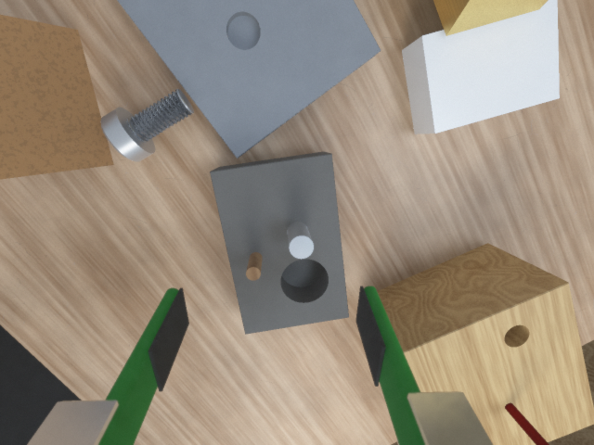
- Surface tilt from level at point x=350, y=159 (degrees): 0 deg
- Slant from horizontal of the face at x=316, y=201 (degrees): 0 deg
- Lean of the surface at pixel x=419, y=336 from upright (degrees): 0 deg
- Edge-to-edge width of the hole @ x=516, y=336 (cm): 1.5 cm
